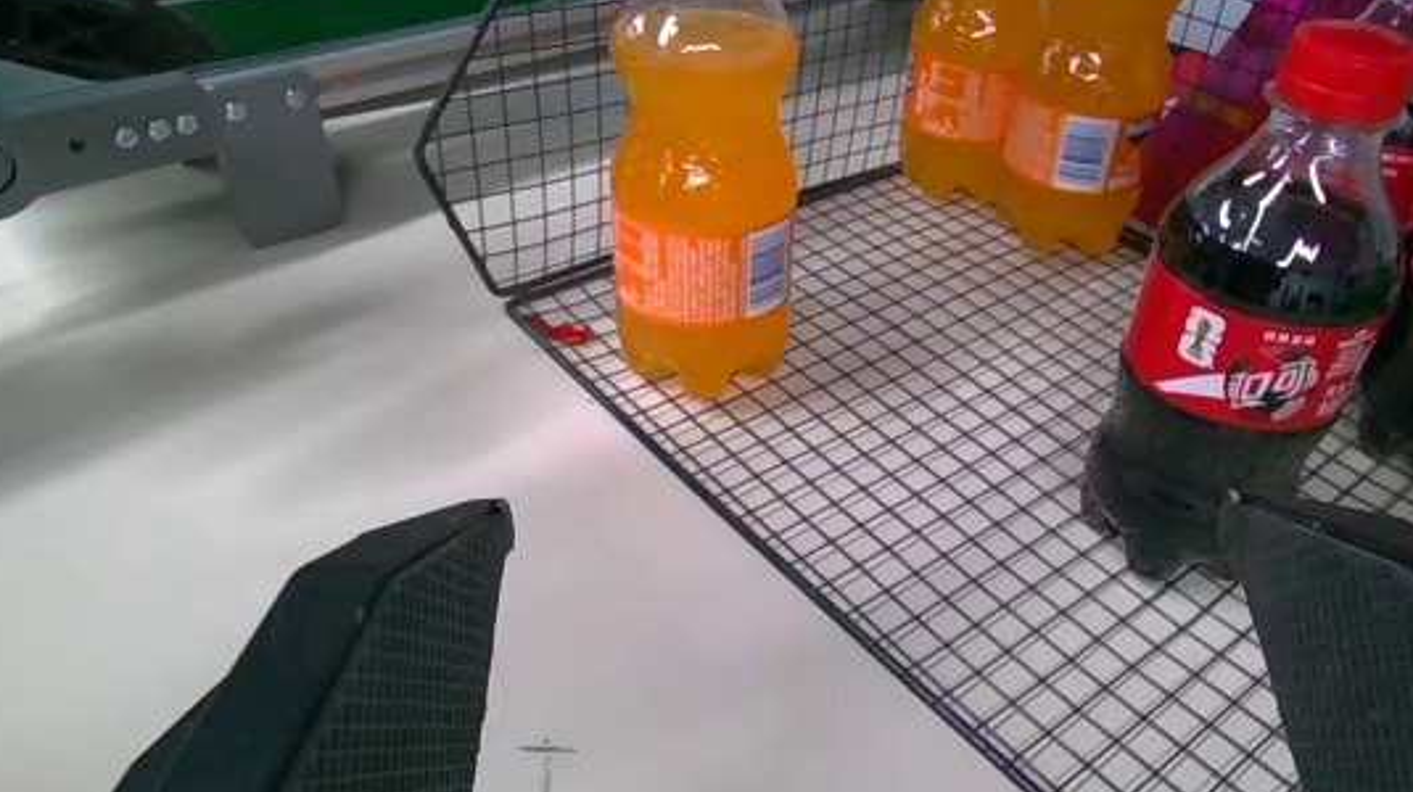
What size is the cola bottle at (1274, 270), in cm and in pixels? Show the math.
True size ≈ 15.2 cm
Opposite edges: (1181, 568), (1352, 22)
Apparent size = √((1352 - 1181)² + (568 - 22)²) = 572 px
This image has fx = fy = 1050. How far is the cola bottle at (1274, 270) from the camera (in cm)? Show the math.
Depth = focal length × true size / apparent size = 1050 × 15.2 / 572 = 27.9 cm
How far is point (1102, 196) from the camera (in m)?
0.438
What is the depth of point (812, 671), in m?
0.286
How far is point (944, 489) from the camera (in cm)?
34.9
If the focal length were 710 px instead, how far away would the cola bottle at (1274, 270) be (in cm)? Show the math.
Depth = focal length × true size / apparent size = 710 × 15.2 / 572 = 18.9 cm
